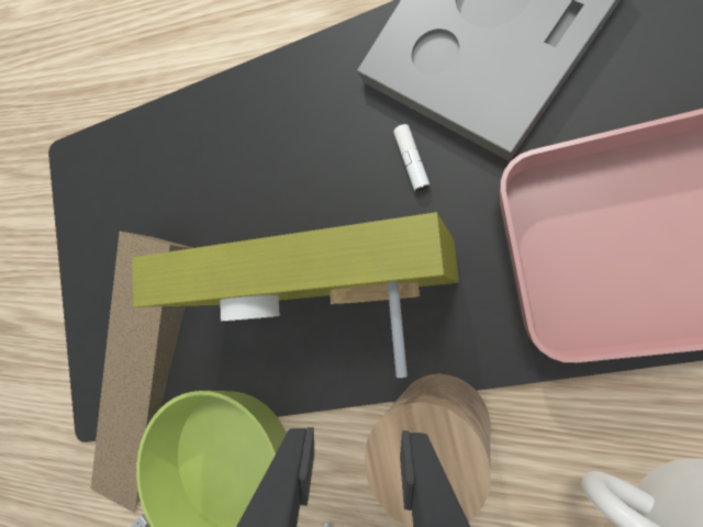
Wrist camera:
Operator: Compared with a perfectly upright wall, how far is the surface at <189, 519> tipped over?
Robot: 13 degrees
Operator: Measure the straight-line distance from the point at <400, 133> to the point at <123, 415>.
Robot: 11.7 inches
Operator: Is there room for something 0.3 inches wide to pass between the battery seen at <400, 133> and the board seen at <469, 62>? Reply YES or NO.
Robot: YES
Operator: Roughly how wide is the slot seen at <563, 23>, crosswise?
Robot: 0.3 inches
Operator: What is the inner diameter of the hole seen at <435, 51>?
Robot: 1.2 inches
